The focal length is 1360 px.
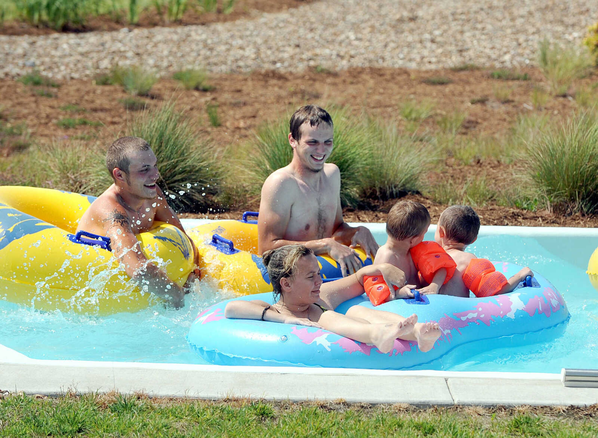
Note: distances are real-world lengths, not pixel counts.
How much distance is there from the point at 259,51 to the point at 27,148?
47.8ft

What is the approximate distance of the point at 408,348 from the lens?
7332mm

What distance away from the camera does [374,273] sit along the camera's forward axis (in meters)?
8.14

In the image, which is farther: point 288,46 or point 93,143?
point 288,46

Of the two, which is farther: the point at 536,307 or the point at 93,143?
the point at 93,143

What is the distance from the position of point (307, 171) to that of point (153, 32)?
86.6 feet

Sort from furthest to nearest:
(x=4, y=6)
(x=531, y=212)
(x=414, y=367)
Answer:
(x=4, y=6), (x=531, y=212), (x=414, y=367)

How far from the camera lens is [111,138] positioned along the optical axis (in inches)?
680

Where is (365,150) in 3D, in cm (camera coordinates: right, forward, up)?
(72, 1474, 74)

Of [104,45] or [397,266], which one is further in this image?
[104,45]

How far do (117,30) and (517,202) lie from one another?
23013 millimetres

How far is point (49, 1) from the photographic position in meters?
35.2

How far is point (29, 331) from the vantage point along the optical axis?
8.77 meters

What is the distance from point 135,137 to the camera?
1030 centimetres

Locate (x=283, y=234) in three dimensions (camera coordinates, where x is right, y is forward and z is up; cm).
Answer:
(-11, 953, -11)

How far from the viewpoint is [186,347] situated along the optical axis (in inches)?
334

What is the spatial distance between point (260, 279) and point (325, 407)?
3560mm

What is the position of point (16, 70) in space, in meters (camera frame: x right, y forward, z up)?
(-5.77, 27.77, 3.04)

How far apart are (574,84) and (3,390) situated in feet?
67.8

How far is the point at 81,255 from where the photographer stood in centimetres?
885

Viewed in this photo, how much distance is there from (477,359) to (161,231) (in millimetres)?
2504

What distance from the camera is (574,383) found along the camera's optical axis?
6266mm

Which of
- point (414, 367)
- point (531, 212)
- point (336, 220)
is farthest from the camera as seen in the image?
point (531, 212)
